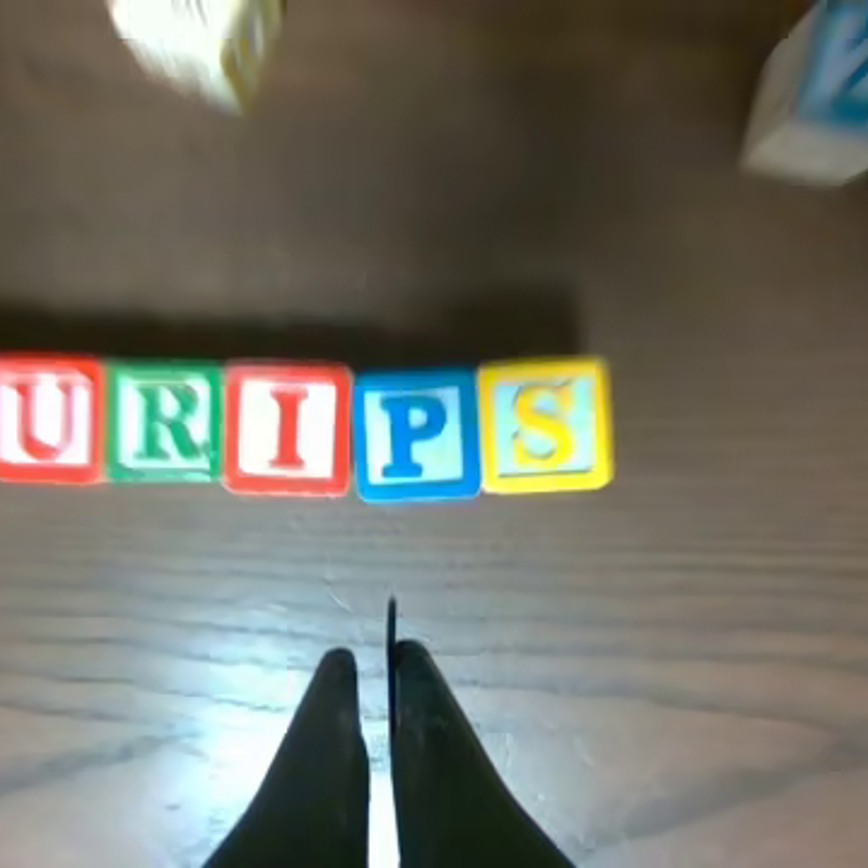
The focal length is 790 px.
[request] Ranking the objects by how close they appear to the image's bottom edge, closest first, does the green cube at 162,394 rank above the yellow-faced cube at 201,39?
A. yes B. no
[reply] A
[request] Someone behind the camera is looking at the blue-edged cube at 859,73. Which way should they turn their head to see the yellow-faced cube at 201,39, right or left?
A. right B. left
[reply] B
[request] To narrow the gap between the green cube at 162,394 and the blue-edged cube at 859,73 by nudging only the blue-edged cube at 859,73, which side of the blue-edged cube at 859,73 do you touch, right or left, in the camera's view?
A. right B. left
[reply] A
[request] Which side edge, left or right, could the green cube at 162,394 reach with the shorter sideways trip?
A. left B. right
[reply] A
